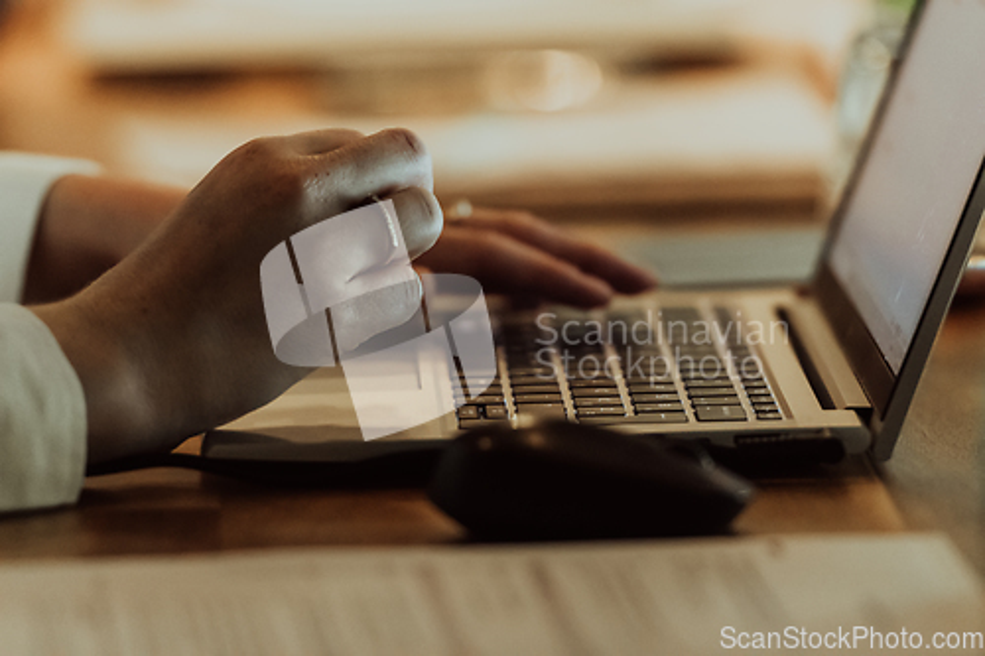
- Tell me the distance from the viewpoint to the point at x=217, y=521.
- I'd say 456 mm.
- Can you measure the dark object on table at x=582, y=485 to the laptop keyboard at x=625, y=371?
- Roughly 123 mm in a straight line.
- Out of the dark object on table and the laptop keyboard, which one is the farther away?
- Farther: the laptop keyboard
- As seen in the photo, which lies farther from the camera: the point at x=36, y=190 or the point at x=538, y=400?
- The point at x=36, y=190 is deeper.
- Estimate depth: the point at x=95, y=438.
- Looks like 461 mm.
